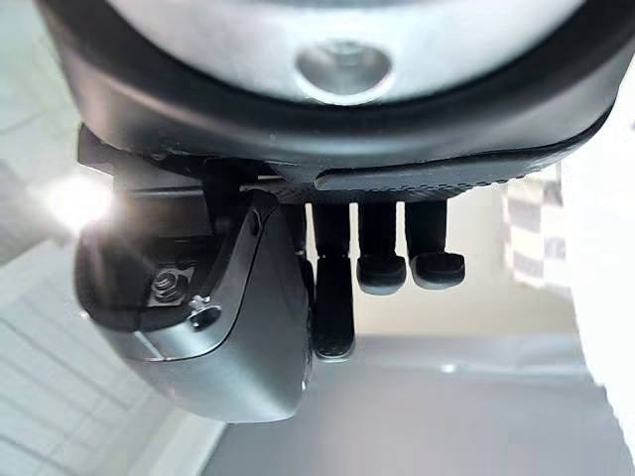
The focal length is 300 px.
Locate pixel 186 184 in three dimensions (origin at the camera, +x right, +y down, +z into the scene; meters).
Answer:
(-0.026, -0.011, 0.056)

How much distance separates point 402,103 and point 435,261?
101 mm

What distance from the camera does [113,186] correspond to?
6.1 centimetres

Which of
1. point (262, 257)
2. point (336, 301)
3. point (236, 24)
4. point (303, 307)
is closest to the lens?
point (236, 24)

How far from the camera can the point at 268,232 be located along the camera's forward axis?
0.229 feet

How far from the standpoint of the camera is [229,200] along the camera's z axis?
0.06 meters

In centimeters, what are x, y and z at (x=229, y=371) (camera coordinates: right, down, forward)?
(-2.1, 2.8, 6.6)

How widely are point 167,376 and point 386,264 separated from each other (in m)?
0.10

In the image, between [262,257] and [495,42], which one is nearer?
[495,42]

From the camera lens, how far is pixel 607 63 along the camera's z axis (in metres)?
0.04

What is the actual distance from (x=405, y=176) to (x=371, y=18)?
29 mm

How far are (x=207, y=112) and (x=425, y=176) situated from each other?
0.04 metres

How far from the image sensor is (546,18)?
0.128 ft

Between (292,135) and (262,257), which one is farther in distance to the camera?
(262,257)

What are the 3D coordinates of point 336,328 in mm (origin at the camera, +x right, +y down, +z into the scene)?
(5, 34, 116)

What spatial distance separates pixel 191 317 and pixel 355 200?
0.218 ft

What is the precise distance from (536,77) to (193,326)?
0.07 m

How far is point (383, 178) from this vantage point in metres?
0.06

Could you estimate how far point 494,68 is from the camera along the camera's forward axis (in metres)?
0.04

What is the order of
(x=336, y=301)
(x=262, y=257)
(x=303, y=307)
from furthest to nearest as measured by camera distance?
(x=336, y=301)
(x=303, y=307)
(x=262, y=257)

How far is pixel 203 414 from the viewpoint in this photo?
77mm

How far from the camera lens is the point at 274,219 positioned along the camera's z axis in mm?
73

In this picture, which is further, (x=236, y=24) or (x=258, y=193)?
(x=258, y=193)
